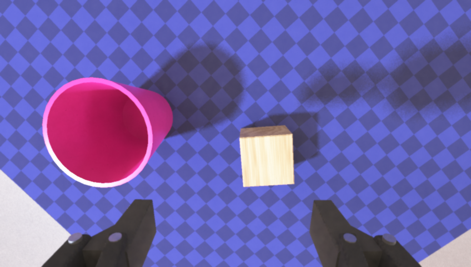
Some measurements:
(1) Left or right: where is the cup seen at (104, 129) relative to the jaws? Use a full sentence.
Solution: Horizontally, the cup seen at (104, 129) is offset from the gripper to the left.
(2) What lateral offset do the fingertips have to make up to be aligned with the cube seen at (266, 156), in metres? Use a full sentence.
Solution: The left/right displacement of the cube seen at (266, 156) relative to the tool tip is 0.030 metres to the right.
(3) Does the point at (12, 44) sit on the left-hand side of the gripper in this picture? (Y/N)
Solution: Y
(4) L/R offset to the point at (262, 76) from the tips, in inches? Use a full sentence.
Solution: The off-center distance of the point at (262, 76) from the gripper centerline is 1.2 inches to the right.
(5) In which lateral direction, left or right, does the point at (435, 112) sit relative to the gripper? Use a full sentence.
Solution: Relative to my fingers, the point at (435, 112) is on my right.
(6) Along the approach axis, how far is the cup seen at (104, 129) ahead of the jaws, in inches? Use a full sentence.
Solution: For the fingertips to be even with the cup seen at (104, 129), the arm must advance 4.9 inches.
